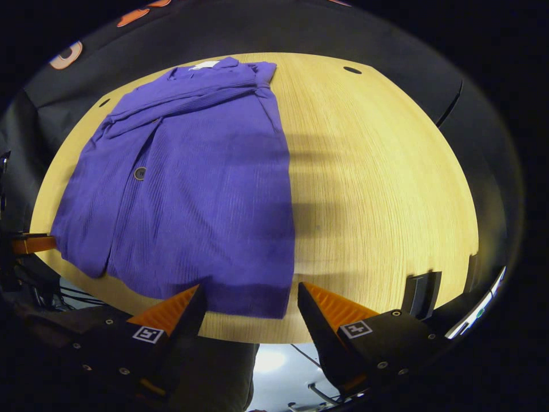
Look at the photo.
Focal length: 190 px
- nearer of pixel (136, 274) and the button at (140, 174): pixel (136, 274)
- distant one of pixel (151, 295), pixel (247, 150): pixel (247, 150)
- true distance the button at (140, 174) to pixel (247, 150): 5.3 inches
